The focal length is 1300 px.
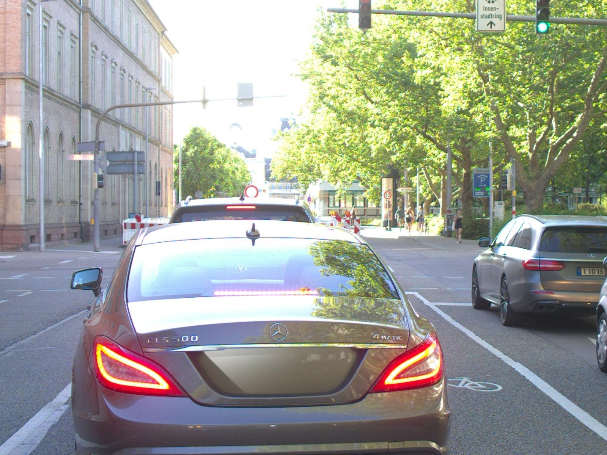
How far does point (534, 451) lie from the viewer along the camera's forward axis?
827 centimetres

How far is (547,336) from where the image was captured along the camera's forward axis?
15.9 meters

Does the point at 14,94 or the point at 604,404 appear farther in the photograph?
the point at 14,94

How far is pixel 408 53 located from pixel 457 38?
17.1 meters

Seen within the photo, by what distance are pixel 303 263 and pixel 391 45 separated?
63673 millimetres

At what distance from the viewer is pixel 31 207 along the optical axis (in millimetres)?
44317

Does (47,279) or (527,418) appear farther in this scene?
(47,279)

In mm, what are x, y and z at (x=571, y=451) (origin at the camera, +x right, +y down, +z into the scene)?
(1692, 1409, 8218)

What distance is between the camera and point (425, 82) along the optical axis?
214ft

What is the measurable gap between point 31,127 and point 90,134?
11.9 meters

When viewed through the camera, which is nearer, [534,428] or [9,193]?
[534,428]

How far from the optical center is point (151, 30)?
75830 mm

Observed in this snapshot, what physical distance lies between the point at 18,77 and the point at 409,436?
132 ft

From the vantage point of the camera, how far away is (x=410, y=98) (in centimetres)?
7097

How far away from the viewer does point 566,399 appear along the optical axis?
34.6 feet

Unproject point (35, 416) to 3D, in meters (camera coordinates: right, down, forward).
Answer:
(-1.97, 1.38, 9.58)

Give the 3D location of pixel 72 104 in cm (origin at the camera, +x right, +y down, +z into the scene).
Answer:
(-920, -488, 5180)

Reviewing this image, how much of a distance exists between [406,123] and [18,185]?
38.4 m

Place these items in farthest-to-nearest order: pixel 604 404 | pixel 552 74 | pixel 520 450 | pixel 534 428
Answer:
pixel 552 74 → pixel 604 404 → pixel 534 428 → pixel 520 450

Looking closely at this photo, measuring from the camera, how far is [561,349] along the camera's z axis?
47.2 feet

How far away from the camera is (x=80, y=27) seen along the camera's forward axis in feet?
177

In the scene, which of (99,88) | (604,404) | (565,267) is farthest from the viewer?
(99,88)

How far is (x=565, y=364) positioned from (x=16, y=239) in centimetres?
3364
